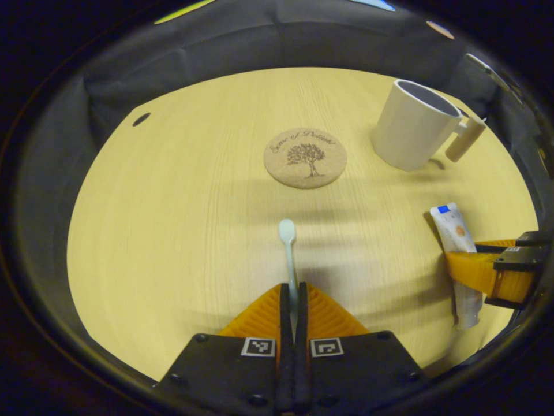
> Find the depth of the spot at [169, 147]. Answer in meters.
0.245 m
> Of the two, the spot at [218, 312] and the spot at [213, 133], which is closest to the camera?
The spot at [218, 312]
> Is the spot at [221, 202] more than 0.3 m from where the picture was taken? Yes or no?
No
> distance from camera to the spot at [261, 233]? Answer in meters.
0.174 m
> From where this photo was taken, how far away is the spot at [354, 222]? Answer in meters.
0.168 m
